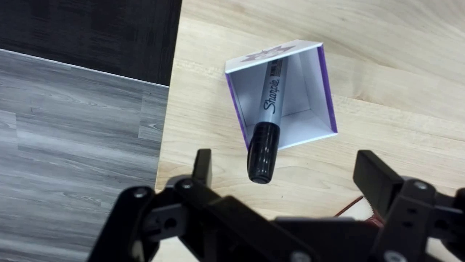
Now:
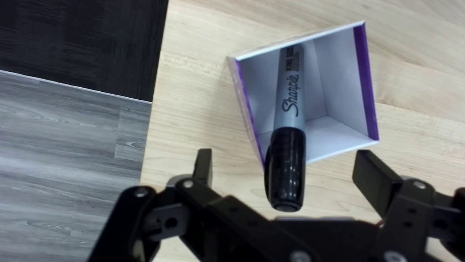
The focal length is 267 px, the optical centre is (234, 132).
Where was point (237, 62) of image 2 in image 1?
[226, 75]
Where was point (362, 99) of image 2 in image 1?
[326, 100]
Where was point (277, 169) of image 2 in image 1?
[254, 153]
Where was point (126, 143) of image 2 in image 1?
[148, 125]
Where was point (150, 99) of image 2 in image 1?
[170, 84]
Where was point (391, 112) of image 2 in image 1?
[366, 107]
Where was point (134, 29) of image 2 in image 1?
[154, 17]
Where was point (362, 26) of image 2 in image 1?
[322, 46]
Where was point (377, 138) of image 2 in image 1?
[336, 131]
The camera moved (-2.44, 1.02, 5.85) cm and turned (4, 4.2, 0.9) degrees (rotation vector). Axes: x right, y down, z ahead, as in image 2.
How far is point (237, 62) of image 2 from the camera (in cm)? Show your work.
In image 1: (226, 75)
Lens distortion: small
Without the rotation = (226, 75) rotated by (-4, -4.2, -0.9) degrees = (206, 94)
Shift in y = 94 − 62 = 32 px
Pixels from centre = 94 − 132 = -38 px
Depth = (focal length × move down − pixels from centre × move ahead) ÷ shift = (267 × 1.02 − (-38) × 5.85) ÷ 32 = (272.34 − (-222.3)) ÷ 32 = 494.64 ÷ 32 = 15.5 cm
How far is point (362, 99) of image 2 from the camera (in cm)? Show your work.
In image 1: (326, 100)
Lens distortion: small
Without the rotation = (326, 100) rotated by (-4, -4.2, -0.9) degrees = (304, 118)
Shift in x = 304 − 362 = -58 px
Pixels from centre = 304 − 234 = 70 px
Depth = (focal length × move right − pixels from centre × move ahead) ÷ shift = (267 × (-2.44) − 70 × 5.85) ÷ (-58) = (-651.48 − 409.5) ÷ (-58) = -1060.98 ÷ (-58) = 18.3 cm
